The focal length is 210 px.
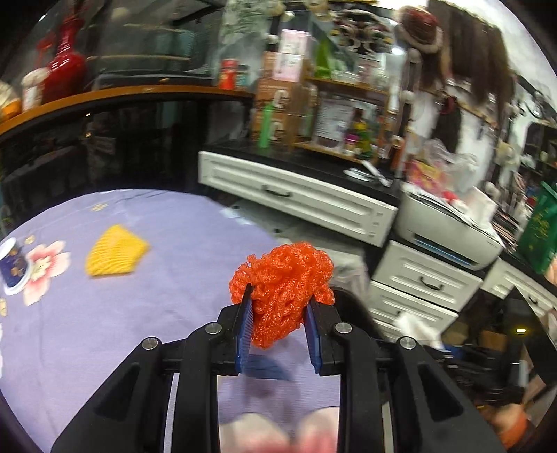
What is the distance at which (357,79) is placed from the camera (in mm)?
657

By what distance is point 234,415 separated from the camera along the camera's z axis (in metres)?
0.127

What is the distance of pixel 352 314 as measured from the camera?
485 mm

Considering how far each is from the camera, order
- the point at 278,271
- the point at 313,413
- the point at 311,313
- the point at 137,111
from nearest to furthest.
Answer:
the point at 311,313
the point at 278,271
the point at 313,413
the point at 137,111

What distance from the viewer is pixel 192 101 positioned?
1.092 meters

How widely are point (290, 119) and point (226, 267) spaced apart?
0.809 m

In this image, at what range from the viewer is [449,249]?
0.521m

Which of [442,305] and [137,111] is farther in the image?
[137,111]

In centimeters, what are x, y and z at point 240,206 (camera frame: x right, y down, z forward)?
(-18.7, -13.0, 100.4)

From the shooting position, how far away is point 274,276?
0.359 ft

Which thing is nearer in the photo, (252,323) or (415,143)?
(252,323)

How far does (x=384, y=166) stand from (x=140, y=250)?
2.991 feet

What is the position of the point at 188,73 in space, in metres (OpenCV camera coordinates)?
(-0.385, -0.683, 0.659)

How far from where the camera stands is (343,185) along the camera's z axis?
0.632 m

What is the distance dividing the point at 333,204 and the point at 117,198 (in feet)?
2.019

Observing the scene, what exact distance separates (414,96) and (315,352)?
38.68 inches

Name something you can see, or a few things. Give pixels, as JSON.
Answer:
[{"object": "blue cup", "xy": [14, 267]}, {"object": "orange mesh wad", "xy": [284, 279]}]

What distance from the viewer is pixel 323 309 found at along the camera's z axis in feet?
0.296
